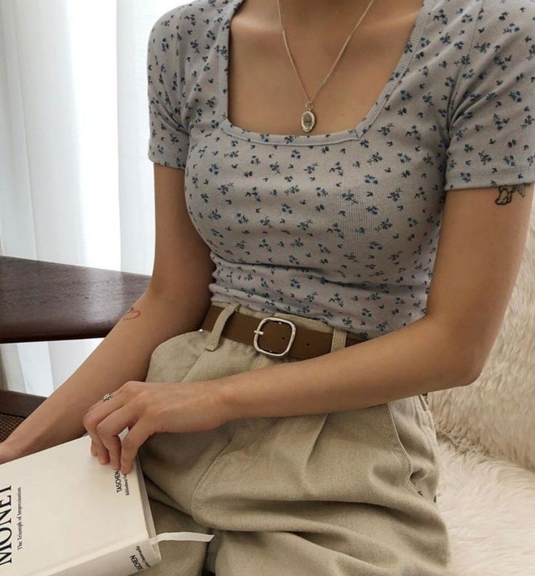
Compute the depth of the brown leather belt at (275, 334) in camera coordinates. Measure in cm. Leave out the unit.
100.0
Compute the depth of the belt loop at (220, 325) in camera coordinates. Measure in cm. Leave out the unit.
103.5
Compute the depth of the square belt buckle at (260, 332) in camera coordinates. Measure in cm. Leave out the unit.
100.2
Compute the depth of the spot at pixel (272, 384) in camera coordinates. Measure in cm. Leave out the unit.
94.6
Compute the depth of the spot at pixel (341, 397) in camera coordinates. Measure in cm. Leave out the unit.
94.1
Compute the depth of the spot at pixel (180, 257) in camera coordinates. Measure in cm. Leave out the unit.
113.2
